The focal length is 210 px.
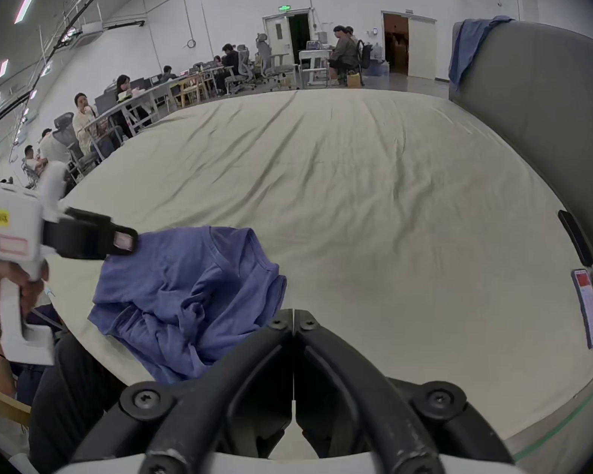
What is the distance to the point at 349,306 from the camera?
23.8 cm

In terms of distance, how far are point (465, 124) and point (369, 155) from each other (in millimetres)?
569

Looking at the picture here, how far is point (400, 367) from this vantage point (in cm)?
18.2

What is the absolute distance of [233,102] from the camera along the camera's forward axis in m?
1.033

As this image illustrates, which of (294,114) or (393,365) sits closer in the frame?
(393,365)

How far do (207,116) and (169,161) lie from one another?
0.463 meters

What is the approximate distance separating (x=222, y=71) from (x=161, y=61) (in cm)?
468.0

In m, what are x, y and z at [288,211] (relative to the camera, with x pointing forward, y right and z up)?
(0.354, -0.012, 0.042)

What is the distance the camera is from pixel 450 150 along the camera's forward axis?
45.0 centimetres

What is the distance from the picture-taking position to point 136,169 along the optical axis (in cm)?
60.8

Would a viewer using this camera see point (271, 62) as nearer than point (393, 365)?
No

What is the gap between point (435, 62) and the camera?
4036mm

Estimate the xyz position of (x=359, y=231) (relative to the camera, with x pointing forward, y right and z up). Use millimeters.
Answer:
(309, 94, 7)

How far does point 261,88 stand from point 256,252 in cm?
488.9

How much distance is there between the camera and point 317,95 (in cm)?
92.7

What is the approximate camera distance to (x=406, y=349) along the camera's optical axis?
7.61 inches

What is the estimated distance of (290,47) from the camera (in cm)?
472.7

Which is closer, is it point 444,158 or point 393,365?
point 393,365

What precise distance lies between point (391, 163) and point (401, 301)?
12.47 inches

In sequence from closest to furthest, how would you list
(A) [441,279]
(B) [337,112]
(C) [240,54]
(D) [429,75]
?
(A) [441,279] → (B) [337,112] → (C) [240,54] → (D) [429,75]

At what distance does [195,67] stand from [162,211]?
22.936 feet

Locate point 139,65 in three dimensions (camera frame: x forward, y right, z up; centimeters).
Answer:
(499.1, -623.2, 672.1)

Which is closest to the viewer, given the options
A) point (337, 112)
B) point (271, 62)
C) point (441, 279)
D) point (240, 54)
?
point (441, 279)
